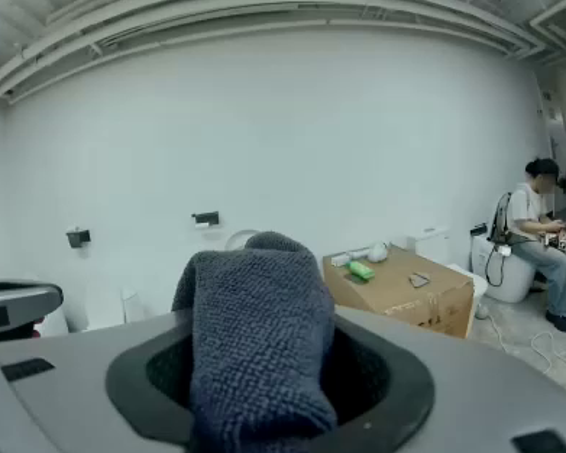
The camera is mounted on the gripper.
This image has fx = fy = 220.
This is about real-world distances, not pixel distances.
- How far off is pixel (x=372, y=183) from pixel (x=476, y=184)?
- 1.18 metres
- How far off is pixel (x=126, y=28) from pixel (x=436, y=300)?
- 2.34 metres
- How far off is pixel (x=193, y=10) from pixel (x=379, y=138)?
- 1.61 metres
- Give me the range from the camera to pixel (x=193, y=10).
- 0.94 metres
- Let me know the depth of pixel (x=476, y=184).
- 1.69 metres
- Report the depth value at pixel (x=436, y=300).
- 0.86 metres
- What's the z-distance of pixel (x=126, y=28) from the camera?
- 0.88 metres
- What depth does the camera see pixel (x=410, y=145) at?
- 1.55 metres
